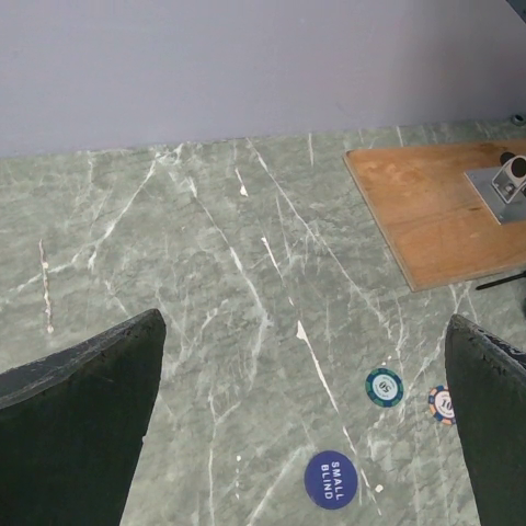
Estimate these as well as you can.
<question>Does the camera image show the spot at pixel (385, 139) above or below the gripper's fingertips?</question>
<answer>The spot at pixel (385, 139) appears above the gripper's fingertips in the camera image.</answer>
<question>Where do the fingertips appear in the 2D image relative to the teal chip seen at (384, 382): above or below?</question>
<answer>In the 2D image, the fingertips are above the teal chip seen at (384, 382).</answer>
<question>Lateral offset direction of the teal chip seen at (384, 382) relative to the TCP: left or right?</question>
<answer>Easy: right.</answer>
